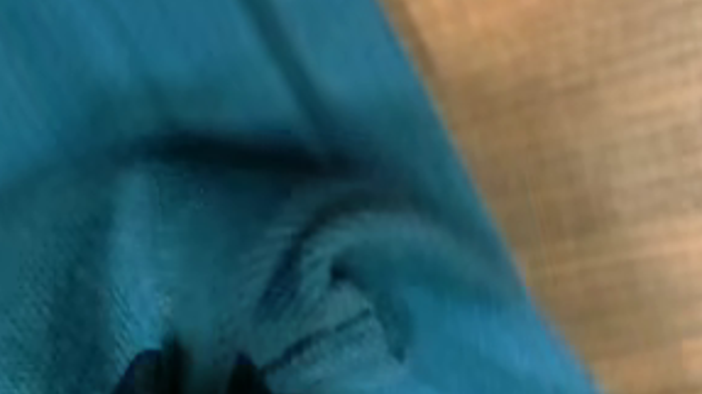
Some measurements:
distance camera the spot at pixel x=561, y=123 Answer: 0.105 m
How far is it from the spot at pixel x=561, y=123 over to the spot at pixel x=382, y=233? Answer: 0.026 m
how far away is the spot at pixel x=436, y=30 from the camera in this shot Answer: 0.101 m
